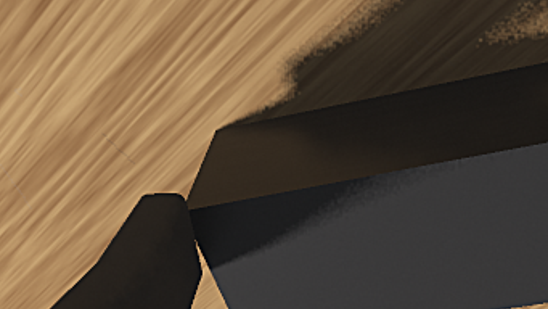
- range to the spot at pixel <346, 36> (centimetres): 13.7
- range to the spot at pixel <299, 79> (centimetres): 14.3
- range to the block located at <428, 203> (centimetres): 11.9
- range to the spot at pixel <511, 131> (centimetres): 11.5
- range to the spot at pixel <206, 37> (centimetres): 14.1
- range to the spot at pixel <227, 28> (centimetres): 14.0
